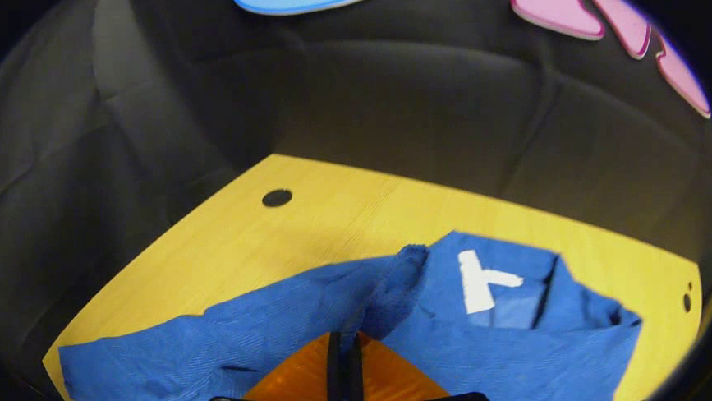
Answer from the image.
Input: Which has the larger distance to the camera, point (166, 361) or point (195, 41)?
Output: Point (195, 41) is further away.
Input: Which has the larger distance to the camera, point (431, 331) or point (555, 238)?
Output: Point (555, 238) is further away.
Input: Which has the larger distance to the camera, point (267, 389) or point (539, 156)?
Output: Point (539, 156) is further away.
